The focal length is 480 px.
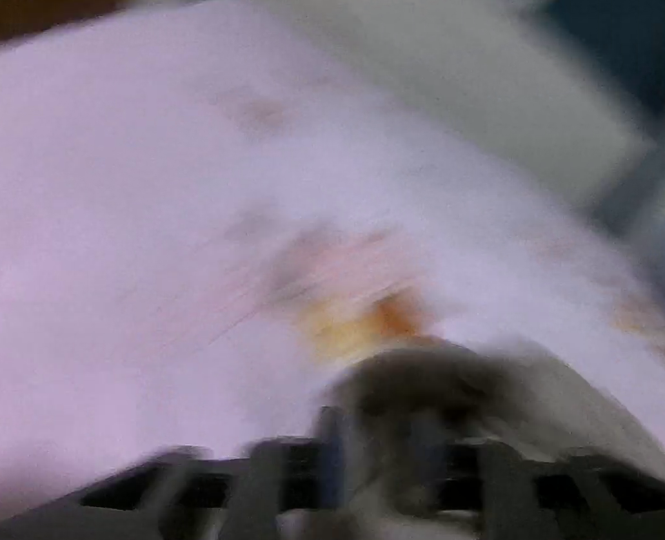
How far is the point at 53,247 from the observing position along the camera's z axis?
0.746 feet

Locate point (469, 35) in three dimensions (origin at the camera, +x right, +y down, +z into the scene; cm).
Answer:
(46.2, -84.2, 152.0)

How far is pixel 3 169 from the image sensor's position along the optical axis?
0.24m

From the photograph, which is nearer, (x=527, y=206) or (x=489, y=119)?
(x=527, y=206)

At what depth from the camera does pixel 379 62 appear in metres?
1.57

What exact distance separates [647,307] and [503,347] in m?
0.81

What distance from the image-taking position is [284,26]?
997mm

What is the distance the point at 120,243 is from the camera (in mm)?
262

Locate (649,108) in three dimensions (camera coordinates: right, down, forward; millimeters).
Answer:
(1314, -720, 1649)

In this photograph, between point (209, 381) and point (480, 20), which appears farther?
point (480, 20)

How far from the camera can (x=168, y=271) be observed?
269mm

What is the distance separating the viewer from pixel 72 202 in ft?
0.86

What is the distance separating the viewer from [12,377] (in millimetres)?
163

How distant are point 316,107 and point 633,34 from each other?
1.63m

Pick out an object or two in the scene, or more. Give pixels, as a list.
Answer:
- grey pants (435,374)

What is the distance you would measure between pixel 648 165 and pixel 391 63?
3.647 ft

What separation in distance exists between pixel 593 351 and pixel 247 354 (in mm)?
467

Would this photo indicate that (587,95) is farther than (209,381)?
Yes
